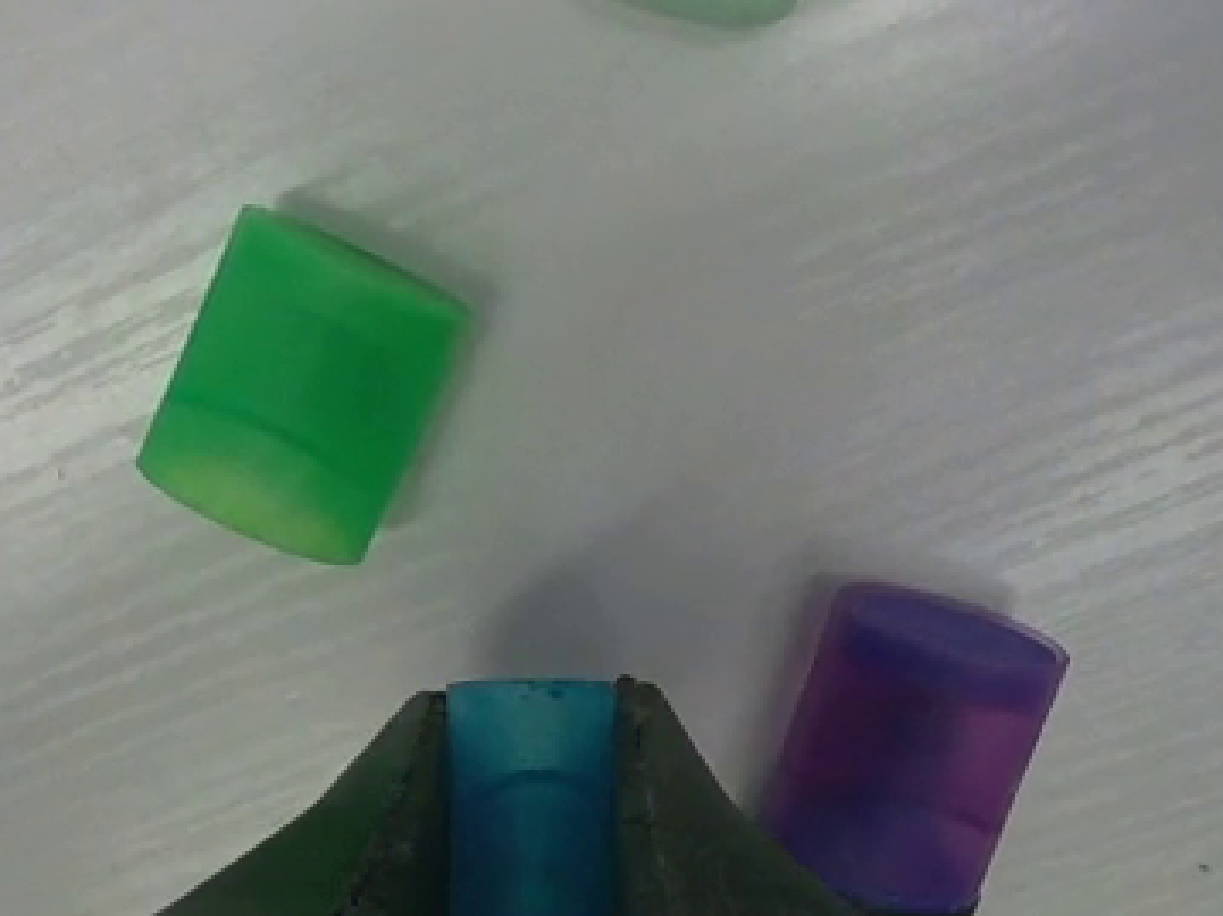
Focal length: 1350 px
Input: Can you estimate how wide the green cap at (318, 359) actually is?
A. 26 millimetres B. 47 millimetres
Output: A. 26 millimetres
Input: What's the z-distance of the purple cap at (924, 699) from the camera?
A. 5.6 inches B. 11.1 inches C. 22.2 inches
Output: A. 5.6 inches
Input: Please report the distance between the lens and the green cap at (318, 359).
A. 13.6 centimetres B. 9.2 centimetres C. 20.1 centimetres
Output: A. 13.6 centimetres
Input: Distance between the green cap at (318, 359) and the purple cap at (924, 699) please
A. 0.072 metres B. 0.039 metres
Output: A. 0.072 metres
